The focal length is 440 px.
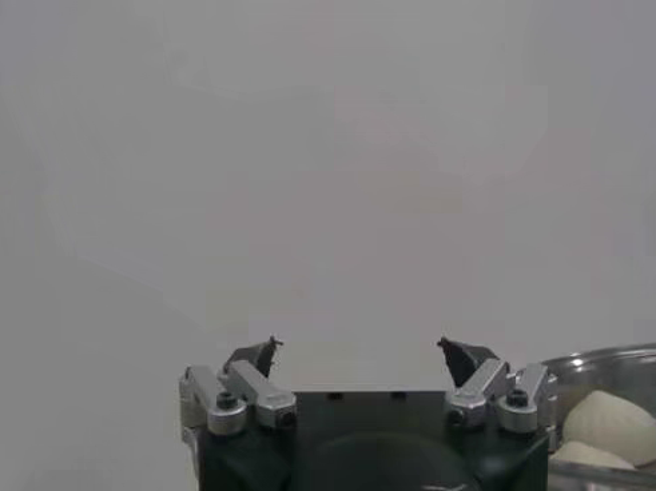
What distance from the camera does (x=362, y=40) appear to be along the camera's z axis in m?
0.622

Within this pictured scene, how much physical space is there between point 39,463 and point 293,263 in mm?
420

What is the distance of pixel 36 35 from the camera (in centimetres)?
57.2

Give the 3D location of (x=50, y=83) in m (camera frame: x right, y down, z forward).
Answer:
(-0.364, -0.213, 0.582)

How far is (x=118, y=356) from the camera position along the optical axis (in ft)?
1.909

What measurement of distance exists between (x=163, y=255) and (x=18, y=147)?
0.234 m

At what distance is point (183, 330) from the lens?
0.590m

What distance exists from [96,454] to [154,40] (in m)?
0.551

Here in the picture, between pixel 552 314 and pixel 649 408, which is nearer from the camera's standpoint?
pixel 649 408

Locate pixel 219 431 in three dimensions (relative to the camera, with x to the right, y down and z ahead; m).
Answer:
(-0.040, 0.068, 0.160)

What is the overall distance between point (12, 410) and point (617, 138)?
3.070 feet

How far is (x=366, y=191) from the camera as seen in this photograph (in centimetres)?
61.9

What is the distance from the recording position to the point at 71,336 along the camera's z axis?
0.578 meters

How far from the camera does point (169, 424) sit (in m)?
0.584

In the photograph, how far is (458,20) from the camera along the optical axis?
2.116 ft

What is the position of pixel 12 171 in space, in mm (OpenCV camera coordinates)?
(-412, -97, 579)

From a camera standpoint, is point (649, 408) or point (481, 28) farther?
point (481, 28)

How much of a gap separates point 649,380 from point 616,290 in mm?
249

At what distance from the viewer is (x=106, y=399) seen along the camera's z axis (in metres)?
0.578

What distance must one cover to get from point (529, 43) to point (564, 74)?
0.070 m

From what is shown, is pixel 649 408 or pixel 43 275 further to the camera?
pixel 43 275
